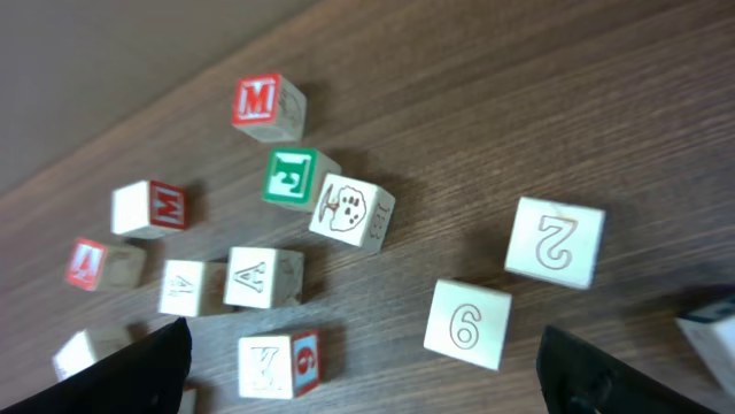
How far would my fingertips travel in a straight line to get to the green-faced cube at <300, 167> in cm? 12.1
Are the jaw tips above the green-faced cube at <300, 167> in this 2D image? no
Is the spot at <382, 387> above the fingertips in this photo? no
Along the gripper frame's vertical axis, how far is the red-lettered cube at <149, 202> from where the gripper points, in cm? down 2.5
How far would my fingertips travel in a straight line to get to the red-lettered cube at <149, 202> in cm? 20.0
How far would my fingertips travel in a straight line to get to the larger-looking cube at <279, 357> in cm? 10.2
